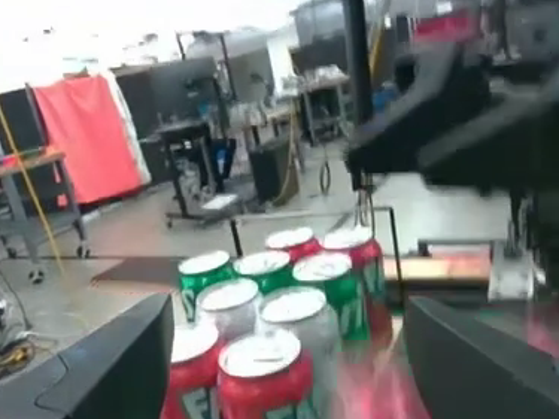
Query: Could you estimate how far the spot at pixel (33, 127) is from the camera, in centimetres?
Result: 484.6 cm
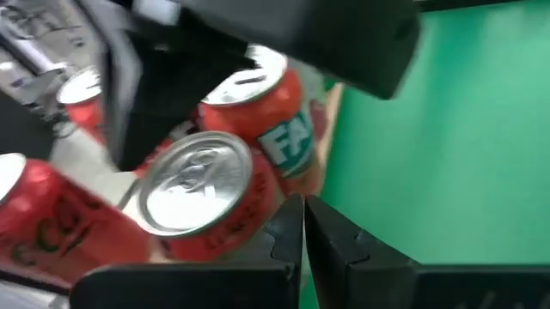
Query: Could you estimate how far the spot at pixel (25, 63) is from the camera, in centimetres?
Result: 257.4 cm
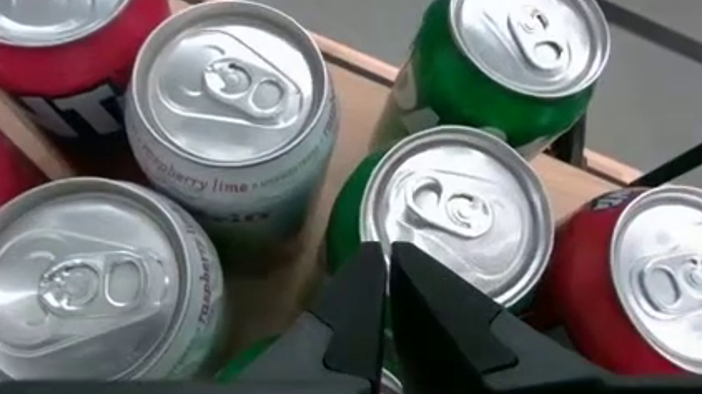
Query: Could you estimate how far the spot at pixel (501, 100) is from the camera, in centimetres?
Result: 16.7 cm
